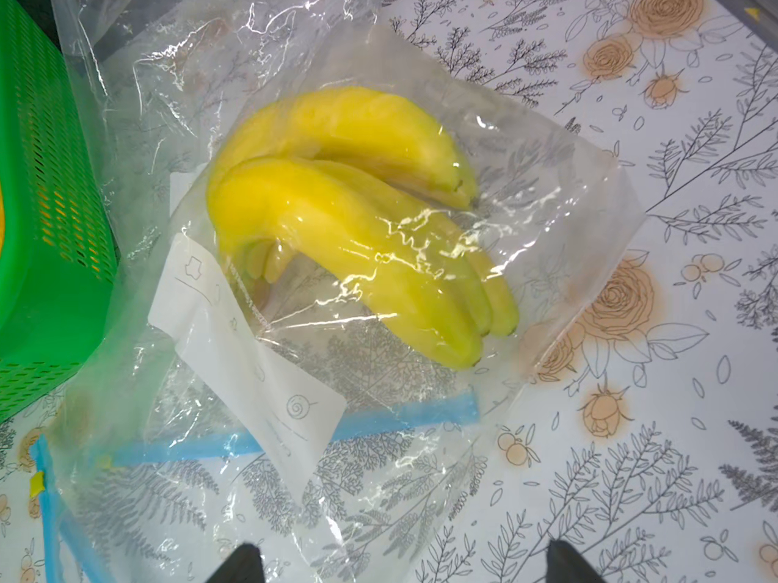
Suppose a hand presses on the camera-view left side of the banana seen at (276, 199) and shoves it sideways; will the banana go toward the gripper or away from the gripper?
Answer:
Toward the gripper.
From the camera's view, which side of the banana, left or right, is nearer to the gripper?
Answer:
Right.
